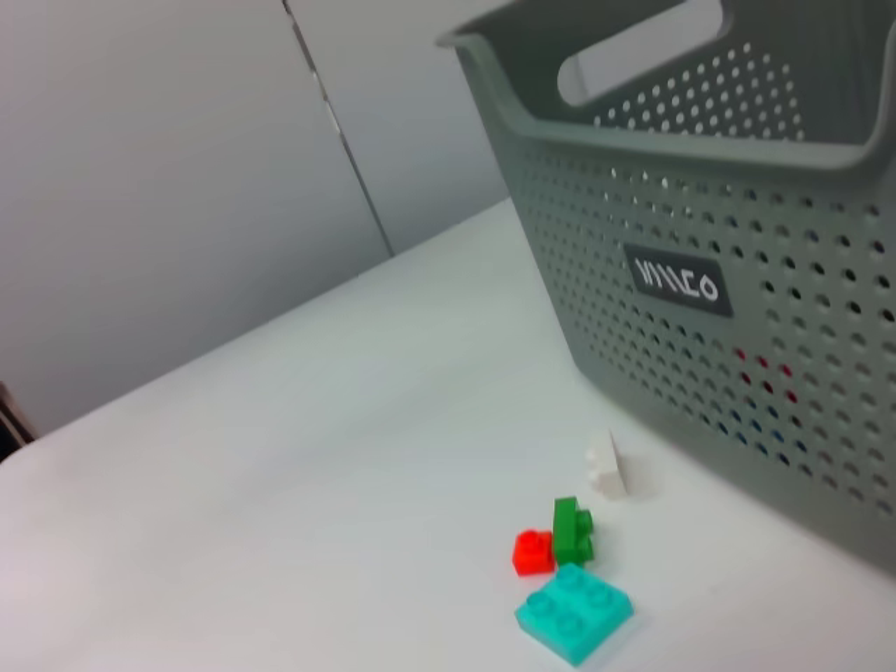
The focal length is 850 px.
How wide do my fingers need to spread to hold the red block at pixel (532, 552)? I need it in centimetres. Answer: Around 1.6 centimeters across.
Which is the more faraway one, the white block at pixel (605, 464) or the teal block at pixel (574, 611)? Answer: The white block is more distant.
Could you tell me how far apart the red block at pixel (532, 552) and the white block at pixel (605, 464) really are? I need it in centimetres. Answer: Roughly 5.3 centimeters.
